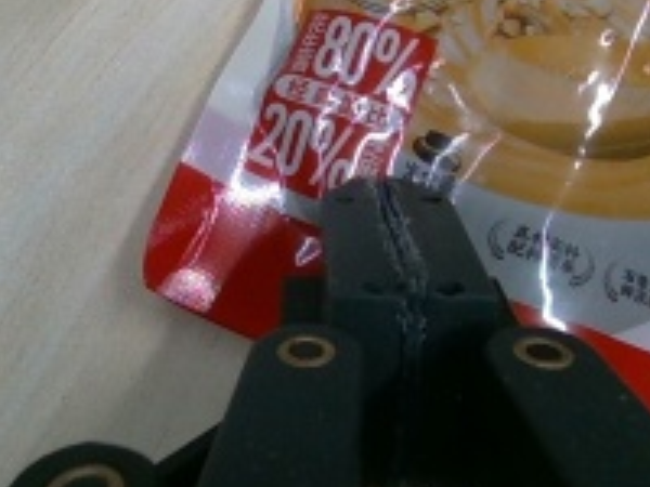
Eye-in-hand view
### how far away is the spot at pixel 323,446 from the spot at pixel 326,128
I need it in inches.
Approximately 2.4 inches.

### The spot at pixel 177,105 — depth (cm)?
Approximately 11.7 centimeters.

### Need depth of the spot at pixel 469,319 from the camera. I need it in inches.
Approximately 3.0 inches.

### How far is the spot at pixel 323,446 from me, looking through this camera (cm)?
Approximately 5.9 centimeters.

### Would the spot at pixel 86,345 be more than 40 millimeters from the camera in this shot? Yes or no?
Yes.

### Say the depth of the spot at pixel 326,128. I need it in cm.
Approximately 10.9 centimeters.

